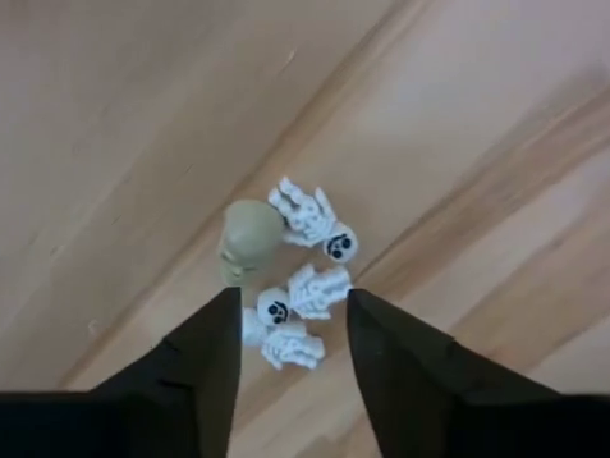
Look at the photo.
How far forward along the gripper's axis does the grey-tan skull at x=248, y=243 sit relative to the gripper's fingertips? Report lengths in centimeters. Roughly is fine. 2 cm.
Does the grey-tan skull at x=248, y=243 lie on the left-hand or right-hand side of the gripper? The grey-tan skull at x=248, y=243? left.
